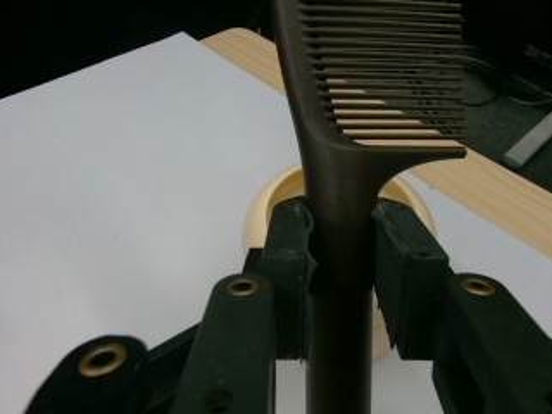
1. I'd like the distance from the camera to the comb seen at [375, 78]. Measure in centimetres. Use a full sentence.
Seen from the camera, the comb seen at [375, 78] lies at a depth of 9.2 cm.
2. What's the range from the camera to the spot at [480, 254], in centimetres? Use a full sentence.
The distance between the lens and the spot at [480, 254] is 28.0 cm.
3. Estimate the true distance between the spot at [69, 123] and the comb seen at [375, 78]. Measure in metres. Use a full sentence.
A straight line from the spot at [69, 123] to the comb seen at [375, 78] would be 0.395 m long.
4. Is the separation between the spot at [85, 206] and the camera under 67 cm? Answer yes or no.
yes
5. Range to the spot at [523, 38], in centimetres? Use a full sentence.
In this image, the depth of the spot at [523, 38] is roughly 128.3 cm.
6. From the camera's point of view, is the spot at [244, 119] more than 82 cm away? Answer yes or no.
no
